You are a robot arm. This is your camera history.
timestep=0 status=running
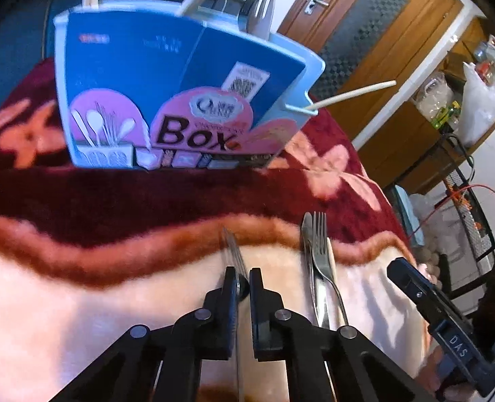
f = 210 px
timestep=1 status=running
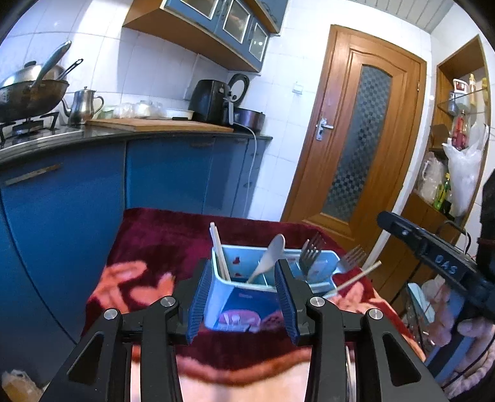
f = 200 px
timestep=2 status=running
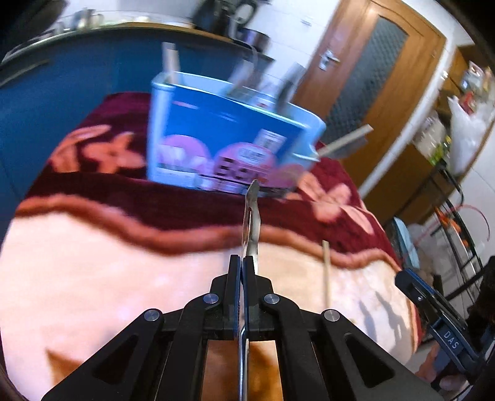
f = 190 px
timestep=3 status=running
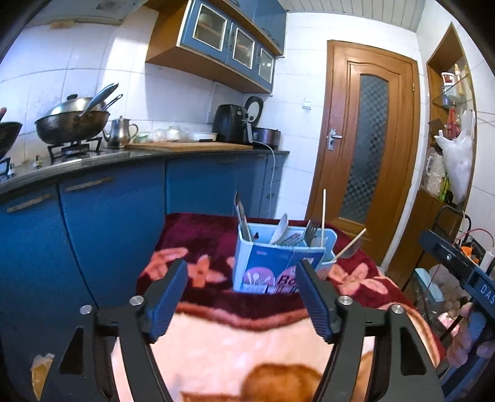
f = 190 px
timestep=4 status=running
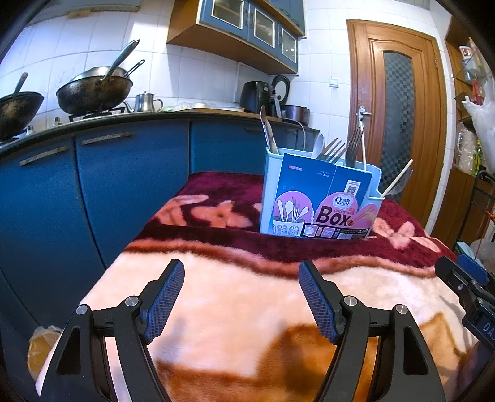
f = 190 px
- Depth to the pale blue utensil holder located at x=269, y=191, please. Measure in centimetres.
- About 24 cm from the camera.
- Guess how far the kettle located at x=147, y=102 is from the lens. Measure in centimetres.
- The kettle located at x=147, y=102 sits about 75 cm away.
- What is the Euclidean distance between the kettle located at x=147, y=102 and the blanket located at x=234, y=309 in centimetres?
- It's about 99 cm.
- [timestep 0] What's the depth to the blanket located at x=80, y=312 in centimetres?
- Depth: 7 cm.
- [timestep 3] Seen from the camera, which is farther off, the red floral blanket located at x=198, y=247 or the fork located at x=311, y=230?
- It's the red floral blanket.
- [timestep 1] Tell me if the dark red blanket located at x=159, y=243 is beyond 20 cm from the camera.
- yep
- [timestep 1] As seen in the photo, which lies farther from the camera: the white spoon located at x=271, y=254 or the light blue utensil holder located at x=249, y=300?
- That's the white spoon.
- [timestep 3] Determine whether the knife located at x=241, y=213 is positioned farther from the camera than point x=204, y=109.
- nope
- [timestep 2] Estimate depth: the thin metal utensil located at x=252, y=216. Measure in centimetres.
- About 14 cm.
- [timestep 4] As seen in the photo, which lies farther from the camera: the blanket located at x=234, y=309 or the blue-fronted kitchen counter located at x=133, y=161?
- The blue-fronted kitchen counter.
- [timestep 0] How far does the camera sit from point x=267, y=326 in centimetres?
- Roughly 7 cm.
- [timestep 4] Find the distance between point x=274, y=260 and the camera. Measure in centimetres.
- About 21 cm from the camera.
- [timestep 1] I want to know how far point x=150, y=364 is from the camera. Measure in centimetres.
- Close to 4 cm.
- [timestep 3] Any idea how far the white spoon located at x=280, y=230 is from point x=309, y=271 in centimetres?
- About 23 cm.
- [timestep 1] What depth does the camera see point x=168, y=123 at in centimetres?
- I'd say 63 cm.
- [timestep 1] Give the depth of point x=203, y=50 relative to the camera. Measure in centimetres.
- The depth is 100 cm.
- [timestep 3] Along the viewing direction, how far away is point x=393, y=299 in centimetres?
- 30 cm or so.
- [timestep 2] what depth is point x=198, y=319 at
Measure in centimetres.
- Roughly 6 cm from the viewpoint.
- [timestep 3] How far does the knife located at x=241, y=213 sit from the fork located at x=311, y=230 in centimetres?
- Estimated: 12 cm.
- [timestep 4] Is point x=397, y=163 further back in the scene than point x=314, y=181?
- yep
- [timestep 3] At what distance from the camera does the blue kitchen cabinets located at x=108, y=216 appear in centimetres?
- That's 47 cm.
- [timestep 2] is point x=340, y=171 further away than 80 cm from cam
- nope
